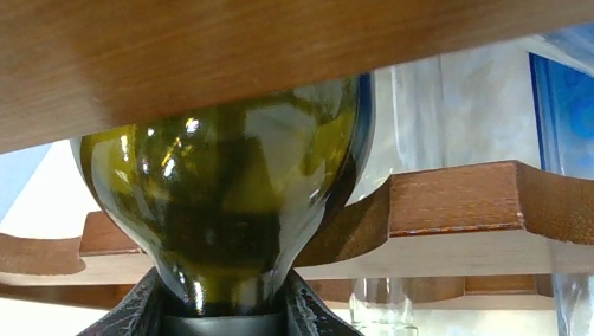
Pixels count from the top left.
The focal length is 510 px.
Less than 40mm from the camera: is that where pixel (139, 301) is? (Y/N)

N.

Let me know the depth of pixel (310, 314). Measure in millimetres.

Depth: 104mm.

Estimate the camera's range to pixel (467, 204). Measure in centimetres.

Roughly 11.4cm from the viewpoint.

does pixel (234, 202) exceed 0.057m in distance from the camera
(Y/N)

Y.

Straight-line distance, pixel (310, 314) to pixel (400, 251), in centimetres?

About 3.5cm, straight-line.

